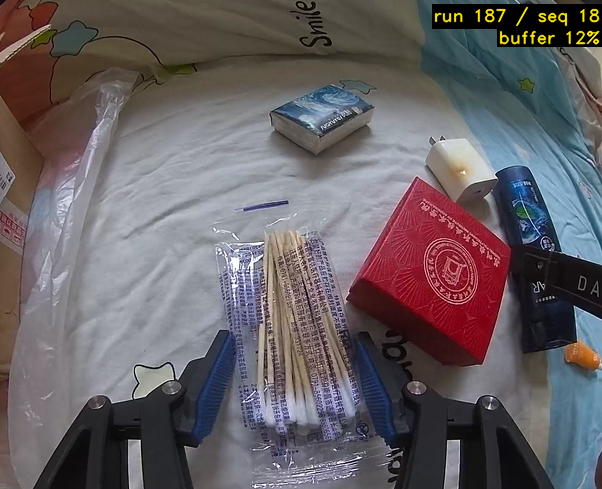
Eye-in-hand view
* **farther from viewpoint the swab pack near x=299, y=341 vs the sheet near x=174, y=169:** The sheet
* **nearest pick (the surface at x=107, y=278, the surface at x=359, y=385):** The surface at x=359, y=385
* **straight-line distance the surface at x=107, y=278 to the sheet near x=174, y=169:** 0.086 m
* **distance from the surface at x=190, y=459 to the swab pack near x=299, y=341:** 0.083 m
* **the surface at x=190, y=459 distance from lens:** 0.088 m
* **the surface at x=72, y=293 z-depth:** 0.117 m
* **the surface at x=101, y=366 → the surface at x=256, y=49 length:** 0.313 m
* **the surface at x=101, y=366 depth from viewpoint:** 0.104 m
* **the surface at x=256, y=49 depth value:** 0.229 m
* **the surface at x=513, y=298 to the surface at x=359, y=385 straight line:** 0.127 m
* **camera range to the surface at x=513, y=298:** 0.134 m
